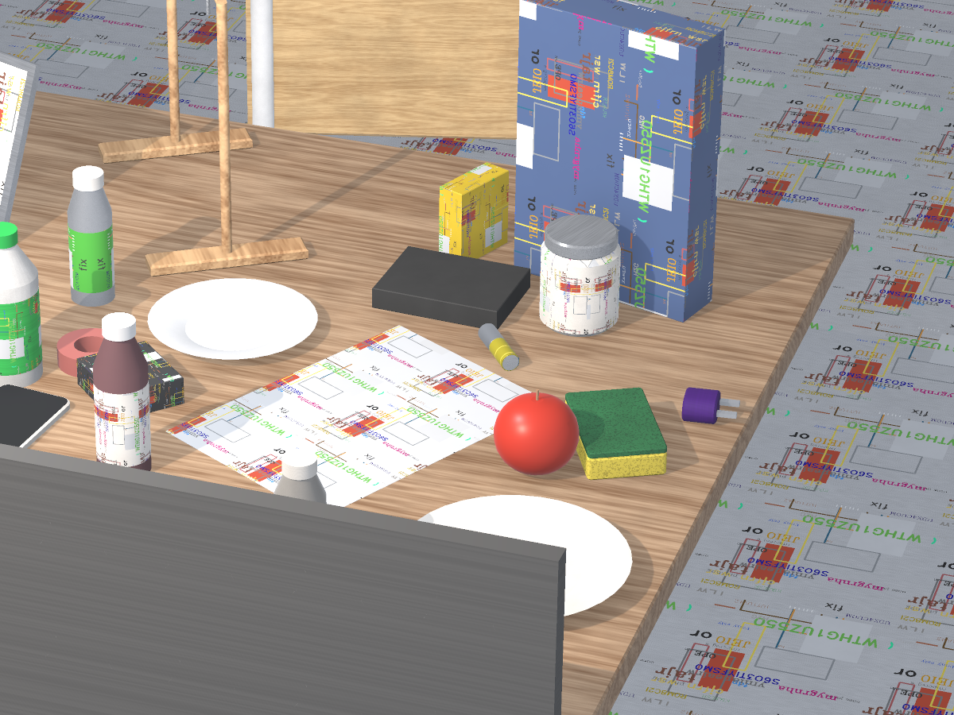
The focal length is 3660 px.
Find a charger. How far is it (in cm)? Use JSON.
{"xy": [706, 406], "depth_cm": 337.7}
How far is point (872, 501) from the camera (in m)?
4.945
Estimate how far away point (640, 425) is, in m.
3.330
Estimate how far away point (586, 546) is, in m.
3.185
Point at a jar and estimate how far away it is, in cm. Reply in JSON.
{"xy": [579, 276], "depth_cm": 349.5}
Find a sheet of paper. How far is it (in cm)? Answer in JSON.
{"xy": [358, 415], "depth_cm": 339.5}
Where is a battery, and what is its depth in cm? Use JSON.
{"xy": [498, 347], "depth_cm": 347.9}
